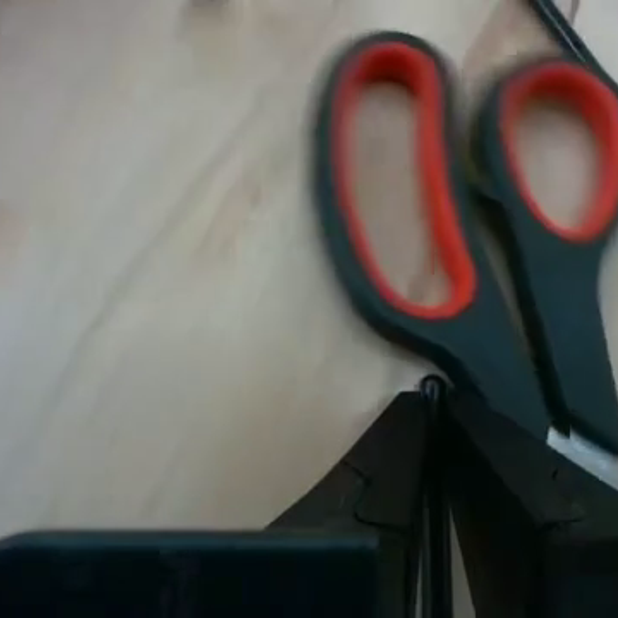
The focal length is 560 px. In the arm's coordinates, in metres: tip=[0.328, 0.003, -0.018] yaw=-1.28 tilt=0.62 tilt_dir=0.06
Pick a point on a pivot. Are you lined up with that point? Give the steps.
Pivot: pixel (435, 393)
Going straight down, the gripper lands at: (435, 412)
Gap right in the picture ≈ -0.001 m
Gap up in the picture ≈ 0.003 m
Picture right, in the arm's axes = (cos(yaw), sin(yaw)) = (cos(-1.28), sin(-1.28)) = (0.287, -0.958)
Picture up, in the arm's axes = (-sin(yaw), cos(yaw)) = (0.958, 0.287)
Move = gap right × picture right + gap up × picture up = -0.001 × (0.287, -0.958) + 0.003 × (0.958, 0.287) = (0.003, 0.002) m
Goal = tip + move = (0.328, 0.003) + (0.003, 0.002) = (0.331, 0.005) m
Length of the move = √(0.003² + 0.002²) = 0.004 m
Lined up (within 0.02 m)? 0.004 < 0.02, so yes
